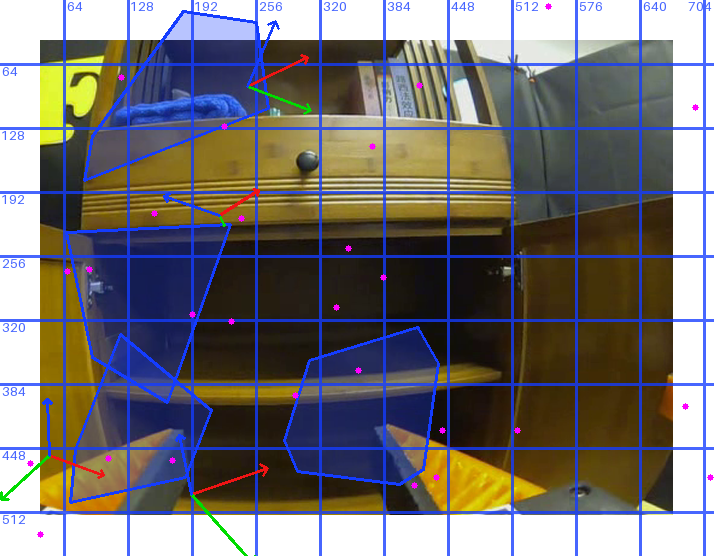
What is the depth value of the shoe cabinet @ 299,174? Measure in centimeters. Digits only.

44.1

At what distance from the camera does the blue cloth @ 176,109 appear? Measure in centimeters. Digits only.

45.4

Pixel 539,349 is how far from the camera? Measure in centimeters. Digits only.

43.5

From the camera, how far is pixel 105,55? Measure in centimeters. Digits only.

40.4

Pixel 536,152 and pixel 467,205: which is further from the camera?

pixel 536,152

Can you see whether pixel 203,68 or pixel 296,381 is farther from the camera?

pixel 203,68

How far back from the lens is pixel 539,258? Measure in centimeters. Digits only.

43.3

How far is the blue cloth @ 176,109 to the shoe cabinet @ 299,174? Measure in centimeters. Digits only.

22.4

